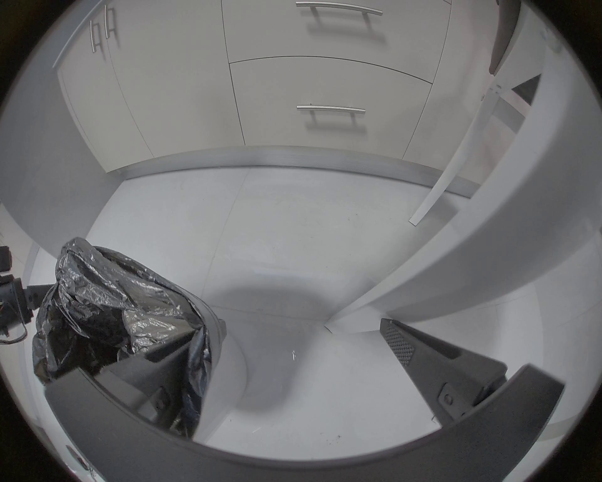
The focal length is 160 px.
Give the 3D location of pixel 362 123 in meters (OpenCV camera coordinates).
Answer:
(0.151, -0.289, 0.332)

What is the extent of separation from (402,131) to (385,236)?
0.923 ft

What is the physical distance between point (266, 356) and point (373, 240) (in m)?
0.350

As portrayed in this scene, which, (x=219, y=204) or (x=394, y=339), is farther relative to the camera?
(x=219, y=204)

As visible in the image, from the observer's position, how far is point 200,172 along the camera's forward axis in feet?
1.723

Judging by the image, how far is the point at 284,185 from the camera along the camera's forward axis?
1.578ft

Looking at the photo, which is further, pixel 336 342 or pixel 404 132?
pixel 404 132

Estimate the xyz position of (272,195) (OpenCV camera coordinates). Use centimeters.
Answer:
(-8.3, -13.4, 45.8)

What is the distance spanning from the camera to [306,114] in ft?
1.082

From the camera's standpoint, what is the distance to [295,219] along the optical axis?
0.415m

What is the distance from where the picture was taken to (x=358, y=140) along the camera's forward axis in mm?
374

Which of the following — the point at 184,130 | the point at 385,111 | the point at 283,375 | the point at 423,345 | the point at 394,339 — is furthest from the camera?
the point at 184,130

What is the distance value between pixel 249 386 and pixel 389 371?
0.262 meters

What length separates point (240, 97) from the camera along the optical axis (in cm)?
29.2

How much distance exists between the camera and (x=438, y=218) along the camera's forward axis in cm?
43.2

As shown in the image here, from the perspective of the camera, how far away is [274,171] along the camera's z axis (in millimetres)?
518

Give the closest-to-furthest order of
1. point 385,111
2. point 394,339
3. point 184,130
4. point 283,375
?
point 394,339 → point 283,375 → point 385,111 → point 184,130

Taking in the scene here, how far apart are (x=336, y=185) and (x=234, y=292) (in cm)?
41.1

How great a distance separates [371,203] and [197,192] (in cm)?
55.4

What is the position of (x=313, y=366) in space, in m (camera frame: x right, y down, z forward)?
(0.021, 0.225, 0.248)

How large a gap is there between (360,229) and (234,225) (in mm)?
324

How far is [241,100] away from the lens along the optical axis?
0.300 metres

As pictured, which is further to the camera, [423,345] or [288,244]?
[288,244]
